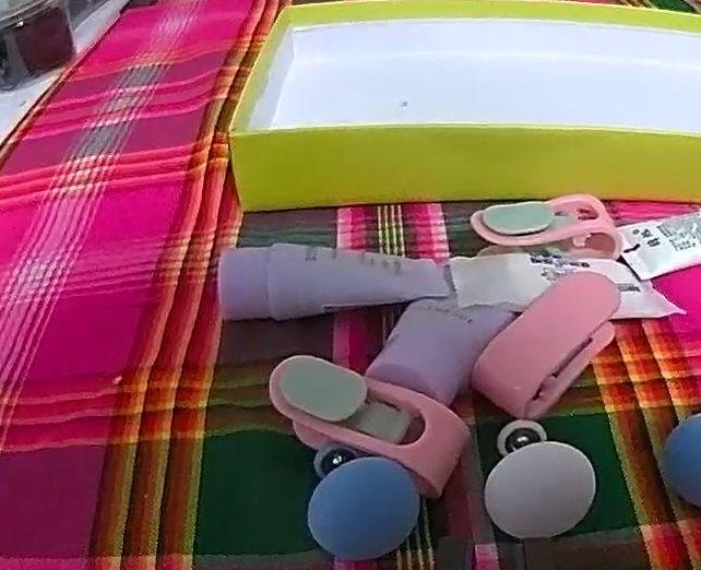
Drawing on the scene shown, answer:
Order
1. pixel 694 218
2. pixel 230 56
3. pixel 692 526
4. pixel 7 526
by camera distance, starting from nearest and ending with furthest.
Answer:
pixel 692 526 → pixel 7 526 → pixel 694 218 → pixel 230 56

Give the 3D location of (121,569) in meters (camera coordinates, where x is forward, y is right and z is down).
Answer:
(0.158, -0.063, 0.070)

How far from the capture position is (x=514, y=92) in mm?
323

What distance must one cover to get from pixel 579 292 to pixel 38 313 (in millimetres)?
190

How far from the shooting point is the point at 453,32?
0.357 meters

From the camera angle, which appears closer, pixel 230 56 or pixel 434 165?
pixel 434 165

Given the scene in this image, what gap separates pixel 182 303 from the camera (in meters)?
0.230

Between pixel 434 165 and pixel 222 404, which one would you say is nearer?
pixel 222 404

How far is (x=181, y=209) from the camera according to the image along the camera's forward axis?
273 millimetres

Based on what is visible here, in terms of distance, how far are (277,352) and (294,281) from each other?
0.89 inches

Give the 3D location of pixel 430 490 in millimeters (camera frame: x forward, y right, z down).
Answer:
(154, 18, 49)

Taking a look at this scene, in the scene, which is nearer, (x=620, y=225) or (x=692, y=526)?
(x=692, y=526)

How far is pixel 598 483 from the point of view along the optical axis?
0.528 feet

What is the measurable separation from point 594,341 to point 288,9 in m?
0.259

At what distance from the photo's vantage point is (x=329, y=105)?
1.056ft

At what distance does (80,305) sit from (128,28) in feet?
1.071

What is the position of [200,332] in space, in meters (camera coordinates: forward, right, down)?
(0.218, -0.050, 0.014)

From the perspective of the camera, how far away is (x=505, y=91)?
32.5cm

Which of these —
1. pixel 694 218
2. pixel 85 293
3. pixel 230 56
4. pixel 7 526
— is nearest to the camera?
pixel 7 526

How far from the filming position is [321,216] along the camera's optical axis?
26.0 centimetres

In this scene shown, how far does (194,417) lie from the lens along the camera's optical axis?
0.629 feet

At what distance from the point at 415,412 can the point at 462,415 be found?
26mm

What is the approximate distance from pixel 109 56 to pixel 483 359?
37.6 centimetres
